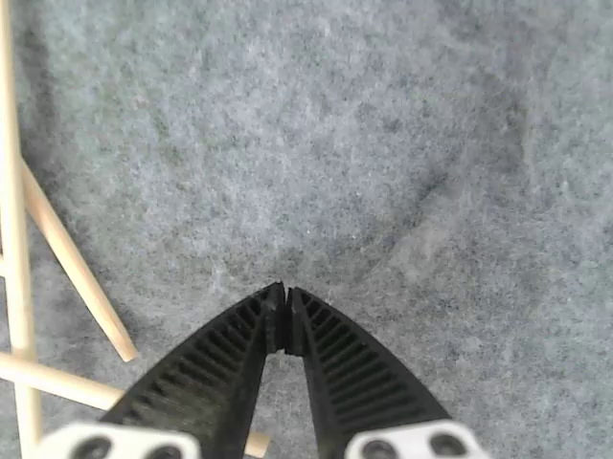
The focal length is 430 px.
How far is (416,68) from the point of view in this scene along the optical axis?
0.444 ft

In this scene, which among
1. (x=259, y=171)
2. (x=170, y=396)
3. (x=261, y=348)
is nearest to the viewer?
(x=170, y=396)

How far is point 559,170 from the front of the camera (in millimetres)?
146

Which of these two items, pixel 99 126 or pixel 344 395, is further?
pixel 99 126

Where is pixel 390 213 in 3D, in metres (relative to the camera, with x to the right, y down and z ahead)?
(0.024, -0.005, 0.139)

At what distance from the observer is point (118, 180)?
12.6cm

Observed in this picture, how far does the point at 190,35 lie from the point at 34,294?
0.285 ft

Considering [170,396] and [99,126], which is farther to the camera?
[99,126]

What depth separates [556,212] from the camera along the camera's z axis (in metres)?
0.15

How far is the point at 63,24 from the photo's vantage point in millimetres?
119

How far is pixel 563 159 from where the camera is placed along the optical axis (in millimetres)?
145

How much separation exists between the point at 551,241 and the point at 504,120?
4.5cm

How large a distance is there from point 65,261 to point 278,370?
0.07 metres

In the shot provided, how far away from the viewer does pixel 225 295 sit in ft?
0.44

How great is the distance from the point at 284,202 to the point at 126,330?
0.06 metres

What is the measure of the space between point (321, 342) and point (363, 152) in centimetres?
6.3

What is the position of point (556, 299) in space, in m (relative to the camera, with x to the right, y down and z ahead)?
(0.084, 0.024, 0.151)

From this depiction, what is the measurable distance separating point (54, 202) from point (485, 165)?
132mm

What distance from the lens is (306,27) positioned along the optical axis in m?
0.13

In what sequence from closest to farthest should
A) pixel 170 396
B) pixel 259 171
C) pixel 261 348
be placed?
pixel 170 396, pixel 261 348, pixel 259 171

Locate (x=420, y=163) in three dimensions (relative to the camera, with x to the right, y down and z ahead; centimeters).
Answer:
(3.4, -2.1, 13.9)

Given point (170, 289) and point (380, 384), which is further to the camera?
point (170, 289)

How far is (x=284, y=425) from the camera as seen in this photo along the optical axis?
0.459 feet
